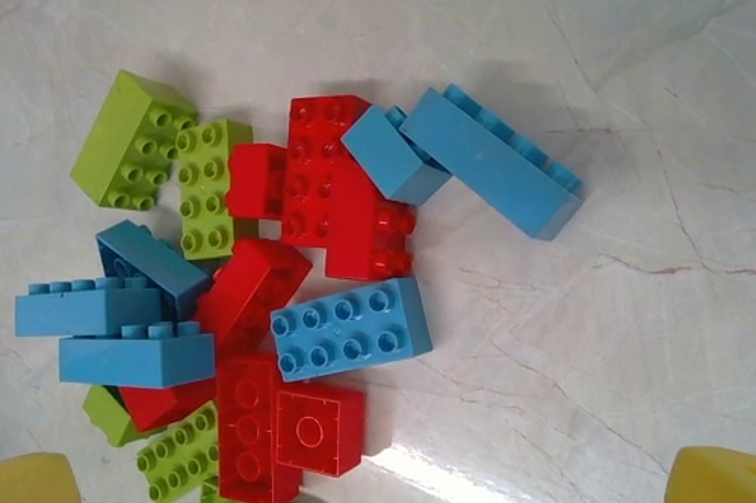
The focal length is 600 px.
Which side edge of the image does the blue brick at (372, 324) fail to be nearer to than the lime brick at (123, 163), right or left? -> left
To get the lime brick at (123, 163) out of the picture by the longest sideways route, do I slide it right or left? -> right
